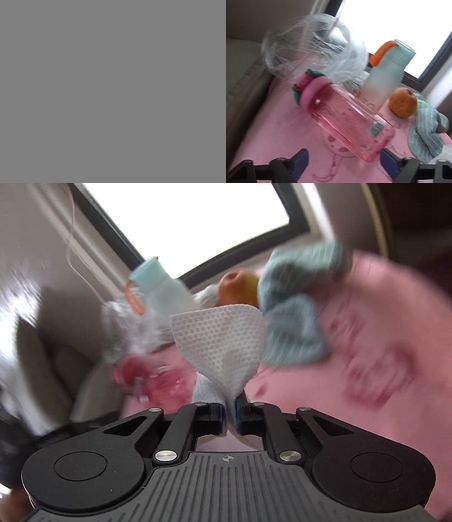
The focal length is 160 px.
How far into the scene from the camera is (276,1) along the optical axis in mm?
350

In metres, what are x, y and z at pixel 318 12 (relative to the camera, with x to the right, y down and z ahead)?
(-0.060, -0.234, 0.412)

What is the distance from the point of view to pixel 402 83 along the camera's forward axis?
0.586 meters

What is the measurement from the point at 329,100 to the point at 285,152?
0.321 feet

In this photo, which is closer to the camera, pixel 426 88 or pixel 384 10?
pixel 384 10

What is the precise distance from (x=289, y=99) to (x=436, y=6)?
570mm

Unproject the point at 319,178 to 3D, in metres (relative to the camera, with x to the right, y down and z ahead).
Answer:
(-0.028, 0.116, 0.184)

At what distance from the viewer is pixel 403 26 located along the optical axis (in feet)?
1.633

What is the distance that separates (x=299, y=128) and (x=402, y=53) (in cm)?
22.5

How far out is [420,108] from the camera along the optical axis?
36.8cm

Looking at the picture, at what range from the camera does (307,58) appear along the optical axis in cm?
31.8

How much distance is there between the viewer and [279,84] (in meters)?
0.316

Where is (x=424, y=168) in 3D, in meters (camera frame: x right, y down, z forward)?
(0.054, 0.047, 0.079)

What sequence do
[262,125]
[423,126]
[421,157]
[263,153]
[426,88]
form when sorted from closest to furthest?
[263,153] < [262,125] < [421,157] < [423,126] < [426,88]

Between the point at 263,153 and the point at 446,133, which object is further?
the point at 446,133

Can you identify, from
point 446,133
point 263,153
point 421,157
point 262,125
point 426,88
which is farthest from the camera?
point 426,88

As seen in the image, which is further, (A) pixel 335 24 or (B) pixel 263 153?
(A) pixel 335 24

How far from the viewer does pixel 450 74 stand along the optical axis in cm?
47.0

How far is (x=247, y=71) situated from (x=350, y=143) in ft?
0.769

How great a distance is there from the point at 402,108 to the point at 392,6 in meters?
0.358

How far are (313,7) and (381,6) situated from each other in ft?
0.812

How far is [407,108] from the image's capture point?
1.182 ft

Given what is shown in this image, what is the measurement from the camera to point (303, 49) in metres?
0.327
